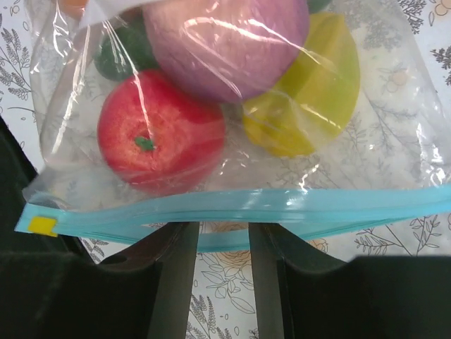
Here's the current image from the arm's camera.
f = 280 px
Q: Printing this photo line by line beginning at the top, would the purple fruit near (225, 35) start printing earlier than the red apple?
A: Yes.
Q: In a y-up frame laid over the photo, is the y component of the offset vector from the red apple toward the purple fruit near (225, 35) positive or negative?
A: Positive.
